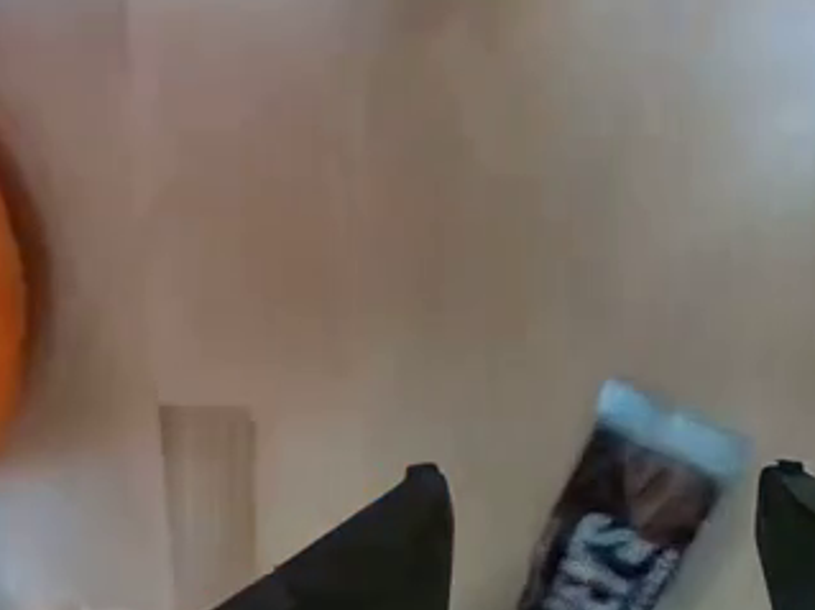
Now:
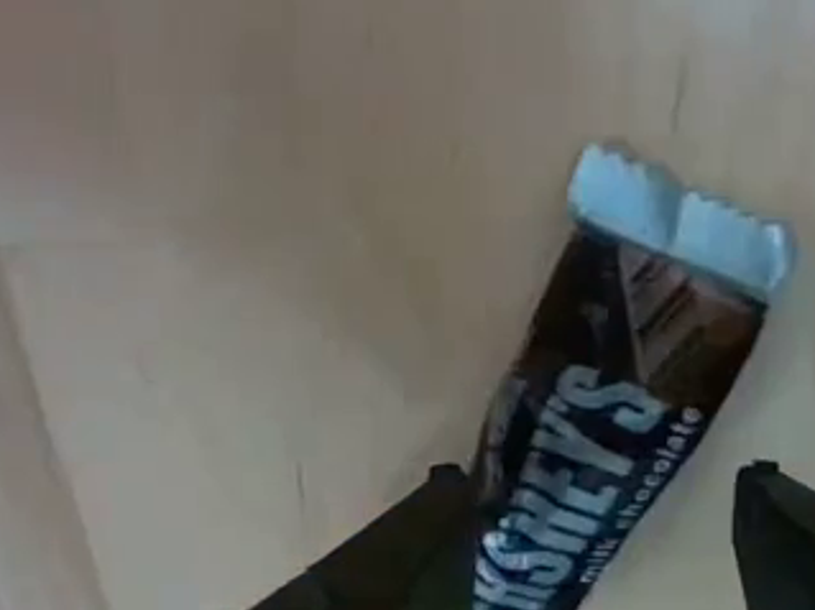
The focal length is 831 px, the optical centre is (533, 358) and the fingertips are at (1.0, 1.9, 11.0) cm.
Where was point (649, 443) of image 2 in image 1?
[642, 571]
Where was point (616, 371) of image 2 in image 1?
[620, 520]
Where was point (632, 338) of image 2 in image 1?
[630, 500]
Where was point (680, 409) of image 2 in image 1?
[663, 549]
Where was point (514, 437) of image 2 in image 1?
[549, 561]
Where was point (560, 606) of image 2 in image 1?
out of view
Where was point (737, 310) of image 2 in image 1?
[700, 486]
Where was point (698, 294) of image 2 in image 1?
[675, 474]
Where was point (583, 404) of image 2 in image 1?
[596, 541]
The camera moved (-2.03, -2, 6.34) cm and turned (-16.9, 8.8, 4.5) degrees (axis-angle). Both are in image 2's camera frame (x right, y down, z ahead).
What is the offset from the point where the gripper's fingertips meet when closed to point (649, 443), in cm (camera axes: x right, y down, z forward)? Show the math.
In image 1: (642, 571)
Lens distortion: small
Corrected for the turn = (642, 571) rotated by (16.9, -8.8, -4.5) degrees = (518, 317)
Parallax in x = 518 - 649 = -131 px
Pixels from centre = 518 - 533 = -15 px
Depth = (focal length * move right - pixels from centre * move ahead) / parallax = (831 * (-2.03) - (-15) * 6.34) / (-131) = (-1686.93 - (-95.1)) / (-131) = -1591.83 / (-131) = 12.2 cm
Right of the camera = (x - centre x) * depth / focal length = (649 - 533) * 12.2 / 831 = 1.7 cm
Down from the camera = (y - centre y) * depth / focal length = (443 - 358) * 12.2 / 831 = 1.2 cm
Offset = (right, down, depth) - fingertips = (1.7, 1.2, 12.2) - (1.0, 1.9, 11.0) = (0.7, -0.7, 1.2) cm
Between the fingers? maybe
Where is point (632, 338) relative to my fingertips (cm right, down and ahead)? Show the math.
In image 1: (630, 500)
Lens distortion: small
Corrected for the turn = (630, 500) rotated by (16.9, -8.8, -4.5) degrees = (502, 250)
Parallax in x = 502 - 632 = -130 px
Pixels from centre = 502 - 533 = -31 px
Depth = (focal length * move right - pixels from centre * move ahead) / parallax = (831 * (-2.03) - (-31) * 6.34) / (-130) = (-1686.93 - (-196.54)) / (-130) = -1490.39 / (-130) = 11.5 cm
Right of the camera = (x - centre x) * depth / focal length = (632 - 533) * 11.5 / 831 = 1.4 cm
Down from the camera = (y - centre y) * depth / focal length = (338 - 358) * 11.5 / 831 = -0.3 cm
Offset = (right, down, depth) - fingertips = (1.4, -0.3, 11.5) - (1.0, 1.9, 11.0) = (0.4, -2.2, 0.5) cm
Between the fingers? no
